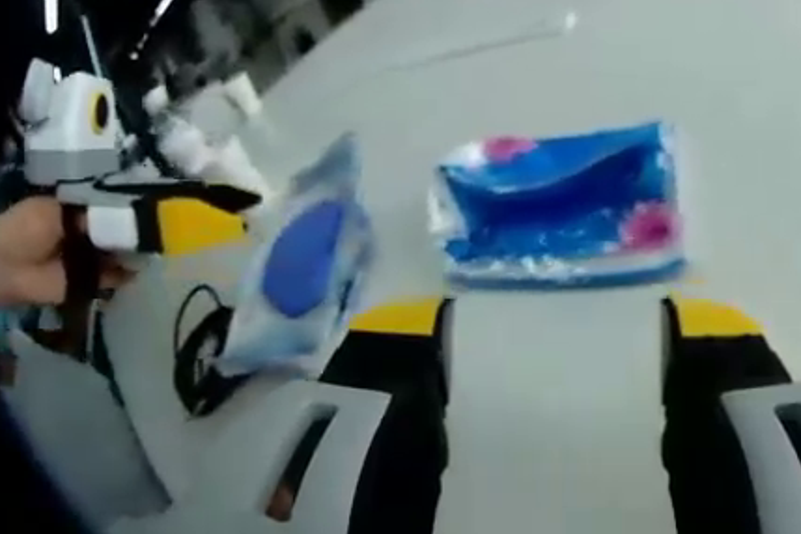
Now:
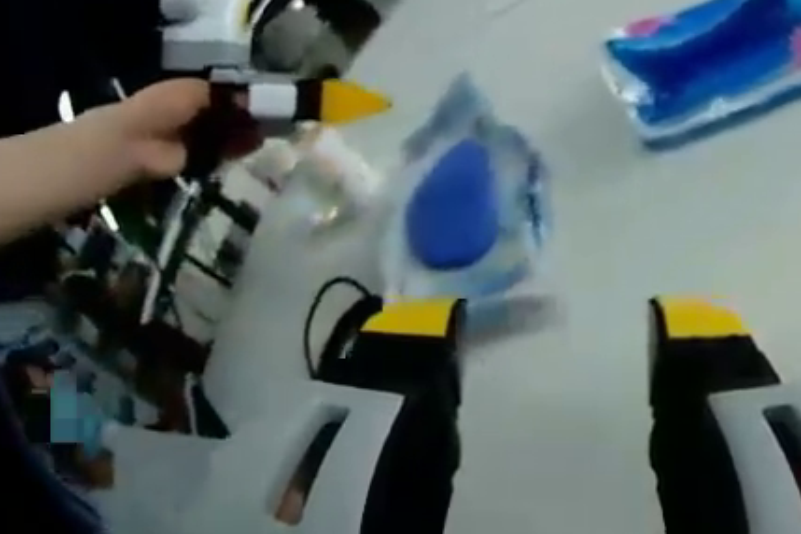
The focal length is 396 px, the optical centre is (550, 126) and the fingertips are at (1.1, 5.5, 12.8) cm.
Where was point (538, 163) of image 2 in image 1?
[367, 252]
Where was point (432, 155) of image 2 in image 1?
[305, 201]
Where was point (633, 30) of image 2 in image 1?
[489, 150]
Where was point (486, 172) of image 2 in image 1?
[333, 239]
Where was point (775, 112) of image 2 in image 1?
[582, 292]
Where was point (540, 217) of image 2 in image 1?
[347, 306]
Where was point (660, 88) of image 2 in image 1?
[481, 224]
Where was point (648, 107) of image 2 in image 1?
[462, 242]
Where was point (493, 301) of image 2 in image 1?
[289, 361]
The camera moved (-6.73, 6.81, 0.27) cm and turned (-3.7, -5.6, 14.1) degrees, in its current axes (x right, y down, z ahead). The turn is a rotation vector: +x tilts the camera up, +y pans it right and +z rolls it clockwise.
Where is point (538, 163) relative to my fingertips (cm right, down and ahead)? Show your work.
In image 1: (367, 252)
Lens distortion: too large to triangulate
Depth by eye: about 24.3 cm
Right of the camera = (x - centre x) * depth / focal length = (538 - 550) * 24.3 / 396 = -0.7 cm
Down from the camera = (y - centre y) * depth / focal length = (163 - 126) * 24.3 / 396 = 2.3 cm
From the fingertips = (right, down, depth) - fingertips = (-0.7, 2.3, 24.3) - (1.1, 5.5, 12.8) = (-1.8, -3.2, 11.5) cm
Between the fingers? no
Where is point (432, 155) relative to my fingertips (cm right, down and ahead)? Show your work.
In image 1: (305, 201)
Lens distortion: too large to triangulate
Depth by eye: about 32.2 cm
Right of the camera: about -10.0 cm
Down from the camera: about 2.5 cm
From the fingertips = (right, down, depth) - fingertips = (-10.0, 2.5, 32.2) - (1.1, 5.5, 12.8) = (-11.1, -3.0, 19.4) cm
Between the fingers? no
